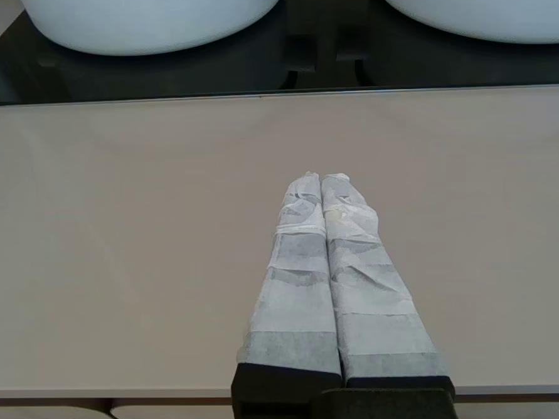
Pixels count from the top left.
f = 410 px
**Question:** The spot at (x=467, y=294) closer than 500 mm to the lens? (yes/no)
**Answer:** Yes

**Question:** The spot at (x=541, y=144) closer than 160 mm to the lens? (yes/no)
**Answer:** No

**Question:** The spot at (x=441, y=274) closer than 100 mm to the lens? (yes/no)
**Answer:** No

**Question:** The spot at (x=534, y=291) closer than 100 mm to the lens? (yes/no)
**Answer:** No

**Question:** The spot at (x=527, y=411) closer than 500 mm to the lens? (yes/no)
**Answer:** Yes

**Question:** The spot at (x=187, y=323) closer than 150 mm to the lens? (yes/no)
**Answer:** No

